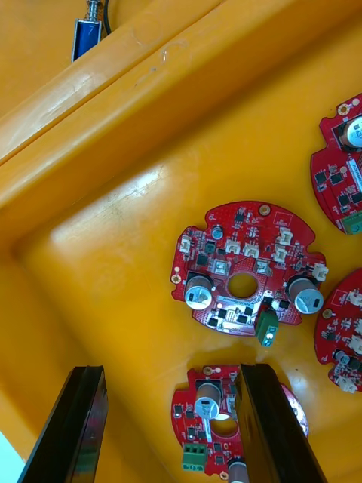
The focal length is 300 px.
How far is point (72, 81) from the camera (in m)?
0.12
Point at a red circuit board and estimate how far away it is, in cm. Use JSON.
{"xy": [239, 225], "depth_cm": 17.5}
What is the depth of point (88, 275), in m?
0.20
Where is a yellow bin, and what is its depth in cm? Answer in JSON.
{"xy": [96, 189], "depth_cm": 19.2}
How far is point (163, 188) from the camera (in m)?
0.19
